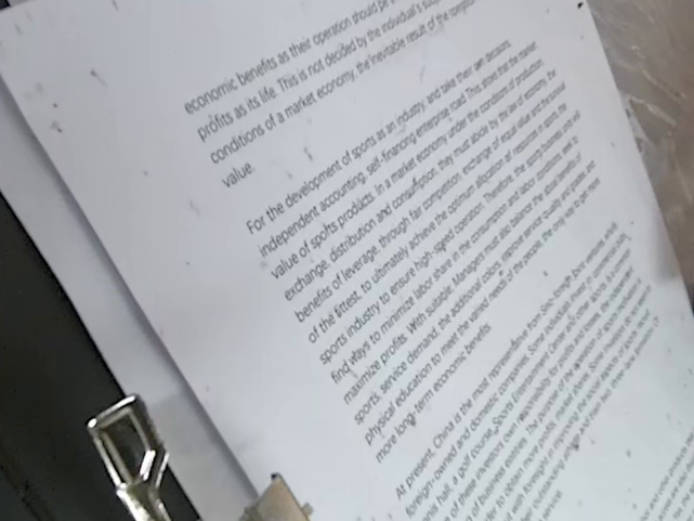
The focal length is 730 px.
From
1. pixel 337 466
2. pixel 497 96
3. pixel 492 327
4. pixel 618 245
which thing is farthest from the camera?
pixel 618 245

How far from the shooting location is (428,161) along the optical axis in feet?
0.704

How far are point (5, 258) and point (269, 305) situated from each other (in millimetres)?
58

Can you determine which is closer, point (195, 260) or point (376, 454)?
point (195, 260)

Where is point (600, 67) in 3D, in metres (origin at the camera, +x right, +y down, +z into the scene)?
(0.096, -0.067, 0.286)

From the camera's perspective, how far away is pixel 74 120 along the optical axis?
0.149 meters

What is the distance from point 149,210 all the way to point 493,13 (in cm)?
14.4

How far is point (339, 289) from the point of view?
184 millimetres

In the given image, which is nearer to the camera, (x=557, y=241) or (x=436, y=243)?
(x=436, y=243)

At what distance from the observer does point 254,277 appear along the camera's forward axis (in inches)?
6.63

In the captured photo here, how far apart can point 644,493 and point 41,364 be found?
0.693 ft

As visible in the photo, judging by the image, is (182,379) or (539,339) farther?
(539,339)

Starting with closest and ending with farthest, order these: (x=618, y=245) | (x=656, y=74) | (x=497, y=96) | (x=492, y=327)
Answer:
(x=492, y=327) < (x=497, y=96) < (x=618, y=245) < (x=656, y=74)

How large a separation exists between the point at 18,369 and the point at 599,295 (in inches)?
7.65

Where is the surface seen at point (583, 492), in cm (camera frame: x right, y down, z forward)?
(7.6, 7.1, 23.4)

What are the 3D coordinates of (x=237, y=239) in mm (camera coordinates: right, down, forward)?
(-25, -4, 167)

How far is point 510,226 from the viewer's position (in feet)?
0.767

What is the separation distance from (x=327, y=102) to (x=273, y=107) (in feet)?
0.059

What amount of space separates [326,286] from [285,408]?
0.102 feet

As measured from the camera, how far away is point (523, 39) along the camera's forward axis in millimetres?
256

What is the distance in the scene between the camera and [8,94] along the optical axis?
0.141m

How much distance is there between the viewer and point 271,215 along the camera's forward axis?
175mm

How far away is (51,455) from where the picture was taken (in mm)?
133
